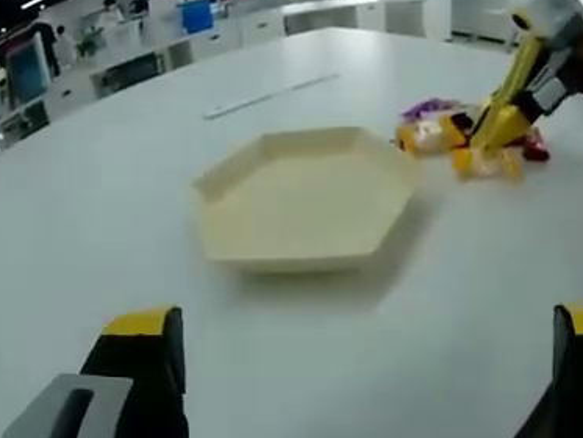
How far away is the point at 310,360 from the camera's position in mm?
195

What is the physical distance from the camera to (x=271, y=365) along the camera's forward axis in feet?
0.65

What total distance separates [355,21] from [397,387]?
10.877 feet

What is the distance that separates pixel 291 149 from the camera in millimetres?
375

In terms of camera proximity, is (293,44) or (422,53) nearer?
(422,53)

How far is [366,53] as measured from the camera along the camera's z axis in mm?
775

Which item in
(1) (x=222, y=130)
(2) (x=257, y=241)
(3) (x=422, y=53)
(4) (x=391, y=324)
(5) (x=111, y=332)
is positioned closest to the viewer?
(5) (x=111, y=332)

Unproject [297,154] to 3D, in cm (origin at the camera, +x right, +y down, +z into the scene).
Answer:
(0.7, -7.4, 37.5)

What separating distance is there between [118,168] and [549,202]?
0.57 meters

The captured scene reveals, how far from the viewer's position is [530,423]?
125mm

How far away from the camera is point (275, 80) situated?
66.8cm

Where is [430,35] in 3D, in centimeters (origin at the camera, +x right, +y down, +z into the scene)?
(179.0, -245.0, 363.1)

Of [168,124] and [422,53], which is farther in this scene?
[422,53]

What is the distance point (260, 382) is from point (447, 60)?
2.499 feet

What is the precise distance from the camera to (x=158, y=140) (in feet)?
1.71

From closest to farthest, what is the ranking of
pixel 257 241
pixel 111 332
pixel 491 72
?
pixel 111 332
pixel 257 241
pixel 491 72

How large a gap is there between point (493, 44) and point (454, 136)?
15.396ft

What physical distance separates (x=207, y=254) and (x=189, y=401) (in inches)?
4.15

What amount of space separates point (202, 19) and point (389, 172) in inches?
97.81

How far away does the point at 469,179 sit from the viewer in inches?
11.77

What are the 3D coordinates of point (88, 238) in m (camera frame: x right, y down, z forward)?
(-0.243, 0.032, 0.338)

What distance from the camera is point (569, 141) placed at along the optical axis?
31.1 cm

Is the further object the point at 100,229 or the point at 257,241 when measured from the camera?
the point at 100,229
